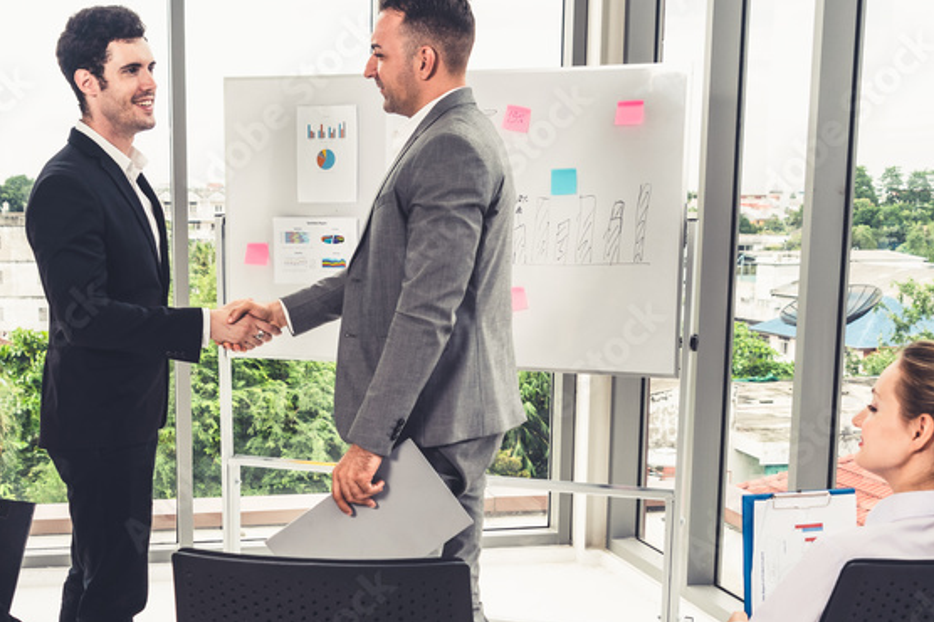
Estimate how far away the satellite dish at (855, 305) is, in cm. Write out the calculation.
Edge pixels: (780, 320), (883, 295)
Real size ~ 31.0 cm
Apparent size = sqrt((883 - 780)**2 + (320 - 295)**2) = 106 px
Focal length ~ 1120 px
Depth = focal length * real size / apparent size = 1120 * 31.0 / 106 = 327.5 cm
